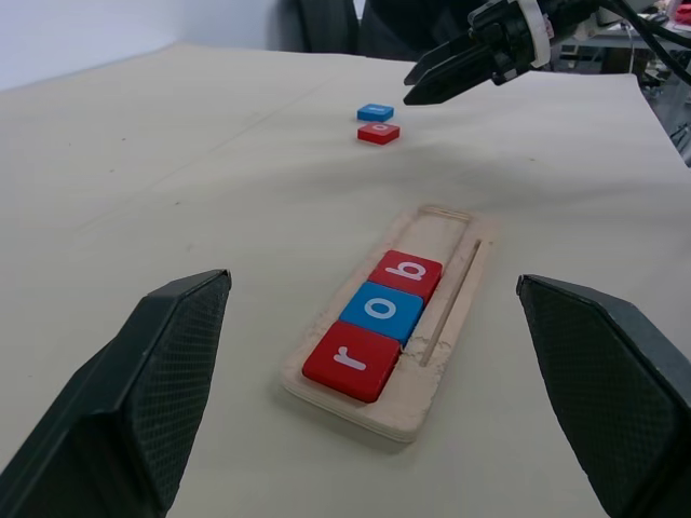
I'm about to grab the blue tile at x=382, y=310. How wide is it?
A: 1.7 cm
B: 5.4 cm
C: 3.0 cm
=> C
Compare the depth of the long pale wooden tray and the blue tile at x=382, y=310. Which is farther?
A: the long pale wooden tray
B: the blue tile
=> A
